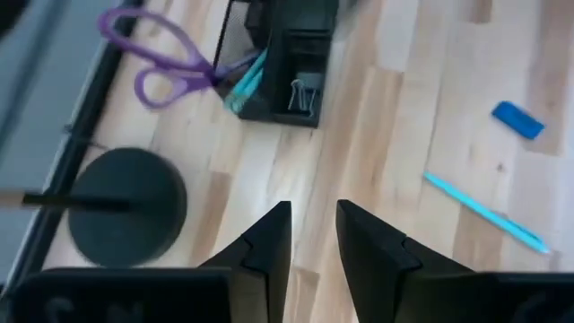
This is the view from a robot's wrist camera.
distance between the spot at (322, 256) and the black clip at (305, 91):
19.8 cm
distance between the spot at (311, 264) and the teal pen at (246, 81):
21.1 cm
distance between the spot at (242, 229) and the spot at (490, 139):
30.4 cm
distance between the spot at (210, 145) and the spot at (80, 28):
29.3 cm
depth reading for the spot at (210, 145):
37.9 cm
